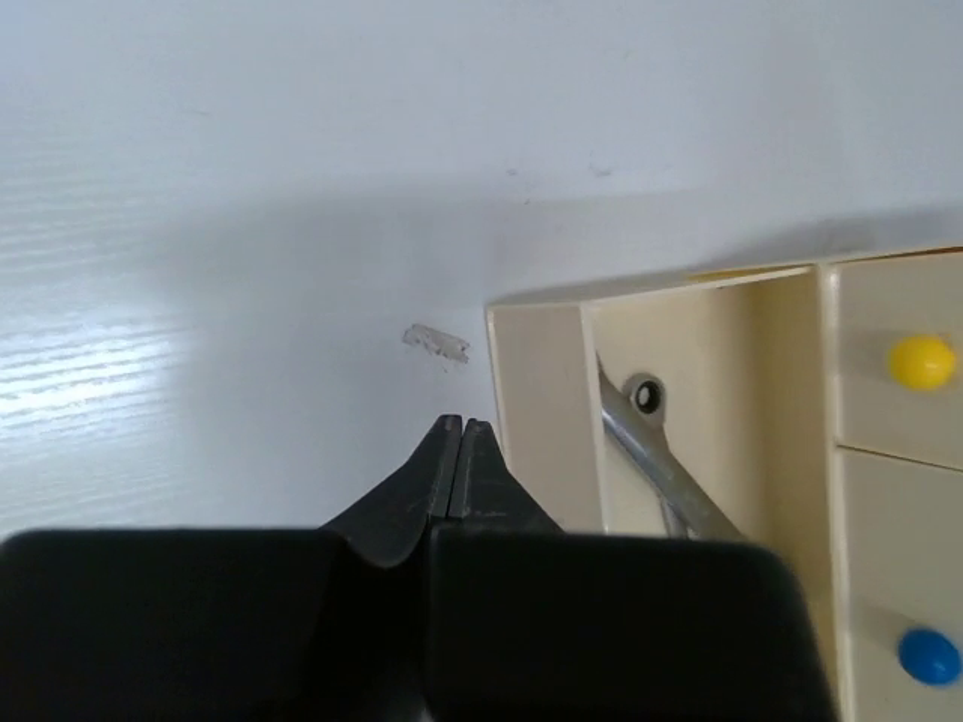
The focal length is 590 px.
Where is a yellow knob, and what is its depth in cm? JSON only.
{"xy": [921, 360], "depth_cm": 19.9}
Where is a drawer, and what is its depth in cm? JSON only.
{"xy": [891, 300], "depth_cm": 21.2}
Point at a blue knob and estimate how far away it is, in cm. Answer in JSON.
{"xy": [927, 655], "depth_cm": 21.6}
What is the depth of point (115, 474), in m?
0.203
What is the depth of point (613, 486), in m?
0.291
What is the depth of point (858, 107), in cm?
35.1
